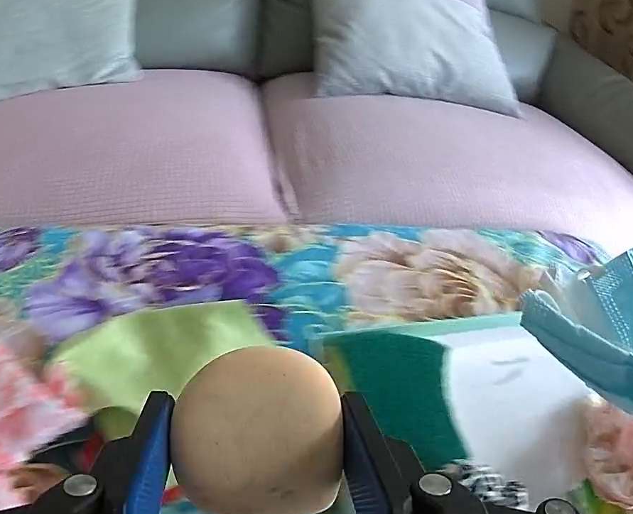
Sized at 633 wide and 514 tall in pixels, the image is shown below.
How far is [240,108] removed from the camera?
688mm

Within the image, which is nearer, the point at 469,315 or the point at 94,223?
the point at 469,315

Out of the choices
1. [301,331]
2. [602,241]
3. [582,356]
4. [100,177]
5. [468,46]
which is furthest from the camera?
[468,46]

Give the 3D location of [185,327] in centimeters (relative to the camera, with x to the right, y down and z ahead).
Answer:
(-8.1, 4.4, 25.9)

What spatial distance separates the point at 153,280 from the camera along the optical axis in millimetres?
328

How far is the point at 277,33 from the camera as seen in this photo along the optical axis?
0.853m

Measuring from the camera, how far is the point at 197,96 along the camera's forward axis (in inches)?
26.15

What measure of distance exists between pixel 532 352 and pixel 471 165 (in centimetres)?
32.2

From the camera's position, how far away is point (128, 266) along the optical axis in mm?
336

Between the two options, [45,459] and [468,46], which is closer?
[45,459]

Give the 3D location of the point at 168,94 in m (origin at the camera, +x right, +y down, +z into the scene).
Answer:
(-0.231, -0.268, 0.645)

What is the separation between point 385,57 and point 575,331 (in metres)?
0.666

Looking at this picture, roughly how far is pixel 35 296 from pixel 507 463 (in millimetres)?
370

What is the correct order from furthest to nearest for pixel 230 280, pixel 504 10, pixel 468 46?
pixel 504 10 → pixel 468 46 → pixel 230 280

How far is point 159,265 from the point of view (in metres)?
0.342

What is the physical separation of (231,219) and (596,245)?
454 millimetres

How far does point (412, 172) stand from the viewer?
1.749 ft

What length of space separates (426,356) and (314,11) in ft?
2.387

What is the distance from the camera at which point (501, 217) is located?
0.499 metres

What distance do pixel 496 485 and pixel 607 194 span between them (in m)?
0.609

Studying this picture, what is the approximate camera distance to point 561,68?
37.34 inches

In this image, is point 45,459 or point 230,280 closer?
point 45,459

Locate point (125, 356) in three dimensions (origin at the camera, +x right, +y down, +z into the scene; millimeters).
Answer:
(-119, 62, 250)
